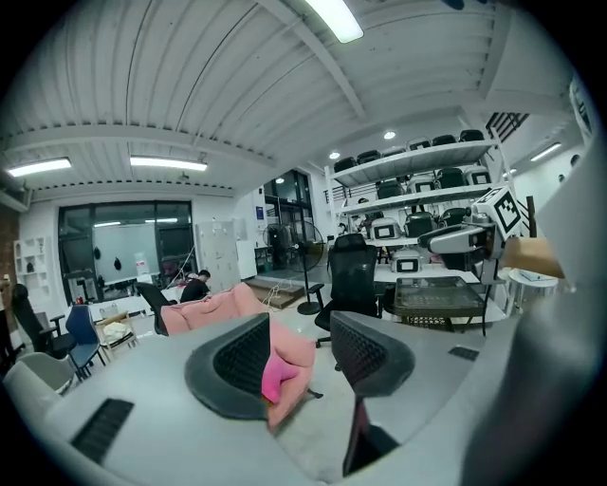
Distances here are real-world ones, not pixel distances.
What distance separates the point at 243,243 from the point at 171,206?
84.87 inches

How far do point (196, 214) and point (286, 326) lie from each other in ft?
11.148

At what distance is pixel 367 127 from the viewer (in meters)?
1.589

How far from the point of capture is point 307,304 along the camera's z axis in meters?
2.260

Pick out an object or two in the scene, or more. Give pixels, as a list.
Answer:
- star pillow (276, 375)

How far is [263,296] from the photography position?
268.2 cm

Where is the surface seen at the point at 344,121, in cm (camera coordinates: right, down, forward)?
(69.6, -186.5, 174.1)

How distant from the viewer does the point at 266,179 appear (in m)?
3.140

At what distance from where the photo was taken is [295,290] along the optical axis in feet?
8.480

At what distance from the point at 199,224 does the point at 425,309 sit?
381.6cm

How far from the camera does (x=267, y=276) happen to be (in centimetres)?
355.2

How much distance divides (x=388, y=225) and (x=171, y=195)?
14.330ft

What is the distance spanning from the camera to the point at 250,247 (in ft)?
12.555

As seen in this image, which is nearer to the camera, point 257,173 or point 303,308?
point 303,308

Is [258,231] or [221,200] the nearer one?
[221,200]

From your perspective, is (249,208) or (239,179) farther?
(249,208)

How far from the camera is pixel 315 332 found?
1556 mm

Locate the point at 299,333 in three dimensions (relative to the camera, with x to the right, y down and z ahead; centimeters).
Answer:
(0.2, 109.2, 157.8)
